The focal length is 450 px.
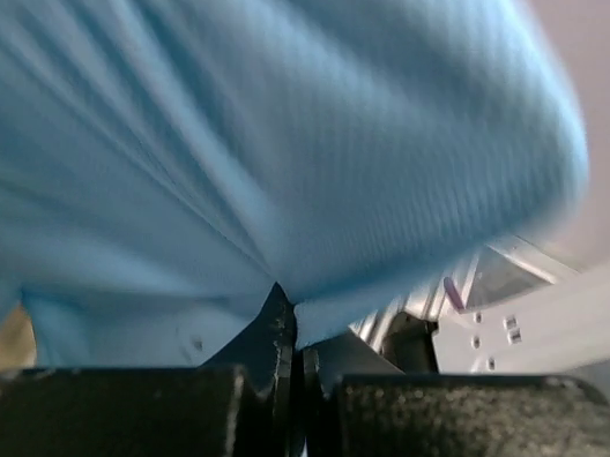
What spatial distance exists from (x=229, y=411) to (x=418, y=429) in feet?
0.046

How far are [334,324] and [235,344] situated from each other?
2.4 centimetres

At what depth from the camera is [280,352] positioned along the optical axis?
87mm

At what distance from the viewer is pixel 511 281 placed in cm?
59.3

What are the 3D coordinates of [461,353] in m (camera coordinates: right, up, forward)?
(0.117, -0.094, 0.335)

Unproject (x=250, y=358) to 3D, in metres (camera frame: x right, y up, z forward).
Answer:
(-0.010, -0.024, 0.084)

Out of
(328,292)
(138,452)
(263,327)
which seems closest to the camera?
(138,452)

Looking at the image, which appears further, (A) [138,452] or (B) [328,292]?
(B) [328,292]

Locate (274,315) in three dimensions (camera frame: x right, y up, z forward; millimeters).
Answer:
(-8, -21, 110)

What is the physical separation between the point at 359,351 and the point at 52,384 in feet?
0.206

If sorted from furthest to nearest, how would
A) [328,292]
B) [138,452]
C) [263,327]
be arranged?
[328,292] → [263,327] → [138,452]

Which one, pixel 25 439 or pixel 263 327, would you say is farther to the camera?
pixel 263 327

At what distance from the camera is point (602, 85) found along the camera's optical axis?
454 mm

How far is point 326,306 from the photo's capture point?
0.116 meters

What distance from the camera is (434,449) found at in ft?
0.099

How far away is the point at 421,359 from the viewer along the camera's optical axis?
35.5 centimetres

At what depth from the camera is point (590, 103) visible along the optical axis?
0.471 m

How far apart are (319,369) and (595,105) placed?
1.708ft

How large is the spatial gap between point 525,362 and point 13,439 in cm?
32.5

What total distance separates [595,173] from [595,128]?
0.063 meters

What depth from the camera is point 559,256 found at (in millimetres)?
630

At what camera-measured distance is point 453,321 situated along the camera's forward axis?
0.351m
